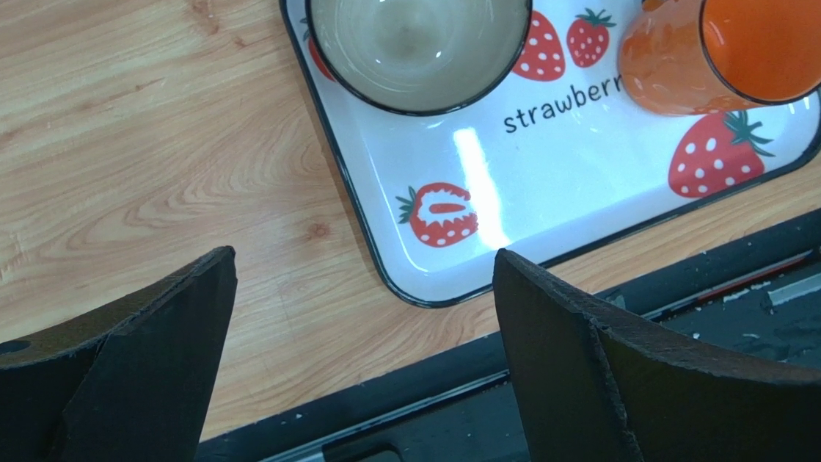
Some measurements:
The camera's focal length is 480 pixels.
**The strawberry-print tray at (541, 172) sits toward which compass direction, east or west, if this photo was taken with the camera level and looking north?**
east

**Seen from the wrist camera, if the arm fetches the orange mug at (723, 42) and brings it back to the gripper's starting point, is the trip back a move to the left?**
yes

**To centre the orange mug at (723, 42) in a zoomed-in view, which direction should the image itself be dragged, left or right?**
left

